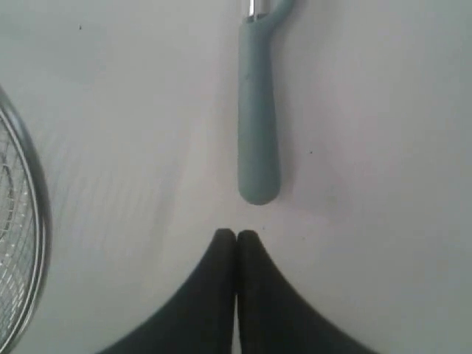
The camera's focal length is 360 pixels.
Question: lateral delta fingertips to the peeler
Answer in a sentence.
Answer: Measured left/right from the fingertips, the peeler sits 1.2 cm right.

Question: My hand camera: how far up or down to the peeler from my aim? Answer in a sentence.
Answer: In the wrist camera image, the vertical offset of the peeler from the gripper's pointing line is 1.2 cm up.

Question: How far ahead of the fingertips is the peeler, measured along the gripper's pointing direction? Answer in a sentence.
Answer: Only counting the approach direction, the peeler is forward of the fingertip plane by 8.9 cm.

